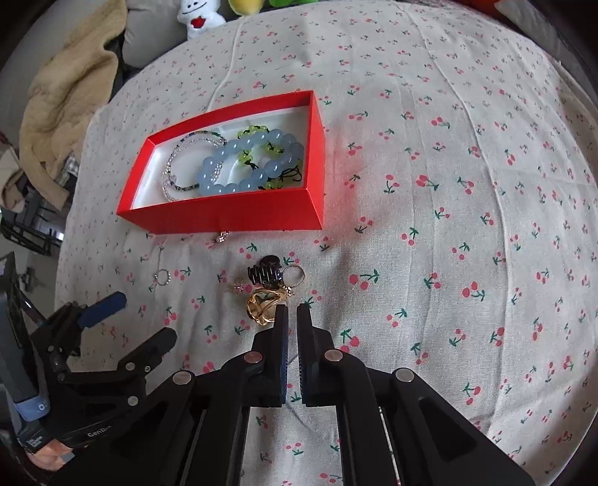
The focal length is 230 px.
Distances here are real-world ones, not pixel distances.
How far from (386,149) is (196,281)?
0.196m

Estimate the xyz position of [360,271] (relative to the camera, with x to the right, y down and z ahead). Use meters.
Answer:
(0.044, 0.012, 0.144)

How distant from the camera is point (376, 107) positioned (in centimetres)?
17.8

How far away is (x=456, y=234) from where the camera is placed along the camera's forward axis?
130 mm

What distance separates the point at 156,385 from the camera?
16.0 centimetres

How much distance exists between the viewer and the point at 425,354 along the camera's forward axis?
0.117 meters

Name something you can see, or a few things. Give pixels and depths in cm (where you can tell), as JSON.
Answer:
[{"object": "green stone", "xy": [264, 305], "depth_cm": 15.6}, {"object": "pale blue bead bracelet", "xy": [239, 165]}, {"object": "red box", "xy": [224, 219], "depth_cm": 16.5}]

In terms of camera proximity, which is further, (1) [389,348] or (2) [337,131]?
(2) [337,131]

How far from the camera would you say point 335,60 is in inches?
8.36

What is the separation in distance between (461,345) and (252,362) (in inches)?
5.16

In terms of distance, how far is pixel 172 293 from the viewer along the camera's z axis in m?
0.189

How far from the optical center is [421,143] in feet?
0.515

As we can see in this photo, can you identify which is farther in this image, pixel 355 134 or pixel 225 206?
pixel 355 134

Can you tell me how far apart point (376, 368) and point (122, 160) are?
1.483 ft

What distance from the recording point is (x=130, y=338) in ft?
0.613

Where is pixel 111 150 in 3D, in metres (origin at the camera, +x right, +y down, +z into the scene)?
(-0.389, -0.219, 0.342)

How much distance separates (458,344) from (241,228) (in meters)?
0.182

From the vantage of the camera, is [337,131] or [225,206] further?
[337,131]
